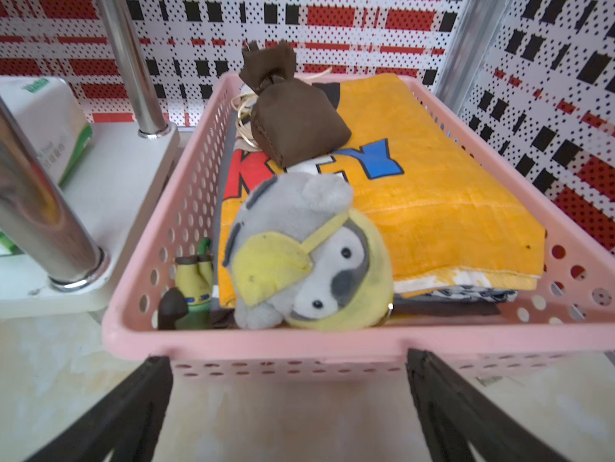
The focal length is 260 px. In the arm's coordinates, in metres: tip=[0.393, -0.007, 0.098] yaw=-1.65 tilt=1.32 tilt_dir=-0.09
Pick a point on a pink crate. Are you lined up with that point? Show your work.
Pink crate: at (315, 345)
Where the gripper would land if lowered straight down: (284, 438)
Error right in the image ≈ 0.011 m
Error up in the image ≈ 0.013 m
Image right, in the arm's axes = (cos(yaw), sin(yaw)) = (cos(-1.65), sin(-1.65)) = (-0.079, -0.997)
Image up, in the arm's axes = (-sin(yaw), cos(yaw)) = (0.997, -0.079)
Move = error right * image right + error up * image up = 0.011 * (-0.079, -0.997) + 0.013 * (0.997, -0.079) = (0.012, -0.012) m
Target = tip + move = (0.393, -0.007) + (0.012, -0.012) = (0.405, -0.019) m
Distance to move = sqrt(0.012^2 + (-0.012)^2) = 0.017 m
Lined up (within 0.02 m)? 0.017 < 0.02, so yes
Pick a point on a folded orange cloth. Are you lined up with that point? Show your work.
Folded orange cloth: at (435, 191)
Where the gripper would land if lowered straight down: (284, 438)
Error right in the image ≈ 0.100 m
Error up in the image ≈ 0.112 m
Image right, in the arm's axes = (cos(yaw), sin(yaw)) = (cos(-1.65), sin(-1.65)) = (-0.079, -0.997)
Image up, in the arm's axes = (-sin(yaw), cos(yaw)) = (0.997, -0.079)
Move = error right * image right + error up * image up = 0.100 * (-0.079, -0.997) + 0.112 * (0.997, -0.079) = (0.104, -0.109) m
Target = tip + move = (0.393, -0.007) + (0.104, -0.109) = (0.497, -0.116) m
Distance to move = sqrt(0.104^2 + (-0.109)^2) = 0.151 m
Lined up (within 0.02 m)? 0.151 >= 0.02, so no
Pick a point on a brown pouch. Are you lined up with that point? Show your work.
Brown pouch: at (296, 119)
Where the gripper would land if lowered straight down: (284, 438)
Error right in the image ≈ 0.004 m
Error up in the image ≈ 0.171 m
Image right, in the arm's axes = (cos(yaw), sin(yaw)) = (cos(-1.65), sin(-1.65)) = (-0.079, -0.997)
Image up, in the arm's axes = (-sin(yaw), cos(yaw)) = (0.997, -0.079)
Move = error right * image right + error up * image up = 0.004 * (-0.079, -0.997) + 0.171 * (0.997, -0.079) = (0.170, -0.017) m
Target = tip + move = (0.393, -0.007) + (0.170, -0.017) = (0.563, -0.024) m
Distance to move = sqrt(0.170^2 + (-0.017)^2) = 0.171 m
Lined up (within 0.02 m)? 0.171 >= 0.02, so no
